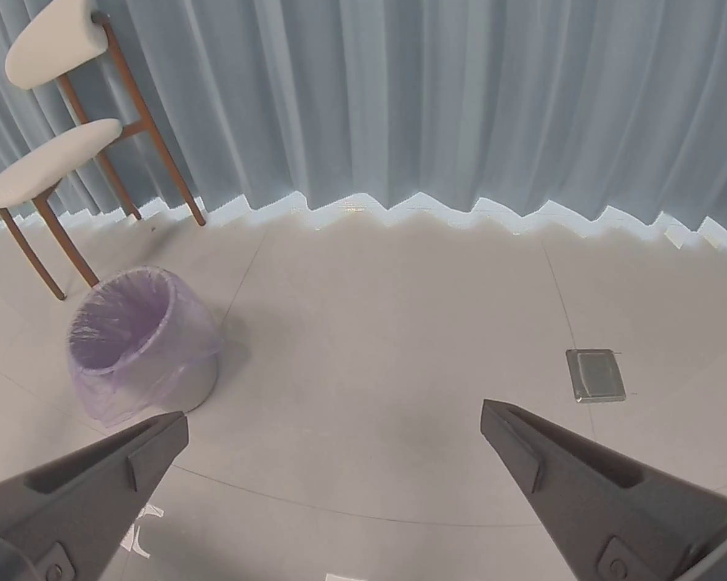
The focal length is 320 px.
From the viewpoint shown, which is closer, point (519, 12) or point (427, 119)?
point (519, 12)

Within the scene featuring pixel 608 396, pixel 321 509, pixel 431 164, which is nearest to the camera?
pixel 321 509

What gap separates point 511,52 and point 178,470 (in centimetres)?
109.7

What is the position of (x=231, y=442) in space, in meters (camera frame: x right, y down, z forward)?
(-0.243, 0.292, 0.545)

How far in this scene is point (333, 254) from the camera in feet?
2.790

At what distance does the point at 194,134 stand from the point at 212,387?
70.6cm

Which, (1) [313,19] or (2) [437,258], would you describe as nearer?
(1) [313,19]

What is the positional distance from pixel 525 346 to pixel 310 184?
68.3cm

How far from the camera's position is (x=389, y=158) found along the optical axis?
782 mm

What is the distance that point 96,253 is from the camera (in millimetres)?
935

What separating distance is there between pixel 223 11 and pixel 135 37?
0.259m

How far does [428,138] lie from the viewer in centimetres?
79.5

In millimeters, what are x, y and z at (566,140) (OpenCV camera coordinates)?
(536, -375, 698)

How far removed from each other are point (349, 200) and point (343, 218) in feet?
0.245

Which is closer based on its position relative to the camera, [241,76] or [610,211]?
[241,76]

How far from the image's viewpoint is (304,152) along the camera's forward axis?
30.62 inches

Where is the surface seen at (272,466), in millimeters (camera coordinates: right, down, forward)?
(-155, 315, 519)

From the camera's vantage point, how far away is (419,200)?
3.148 ft

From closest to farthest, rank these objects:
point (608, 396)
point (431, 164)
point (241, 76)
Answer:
point (608, 396) → point (241, 76) → point (431, 164)

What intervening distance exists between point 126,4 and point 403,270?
99.9 cm

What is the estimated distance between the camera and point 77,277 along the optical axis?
0.866m

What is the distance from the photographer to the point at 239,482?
49.8cm

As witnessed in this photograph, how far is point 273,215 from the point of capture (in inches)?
39.05
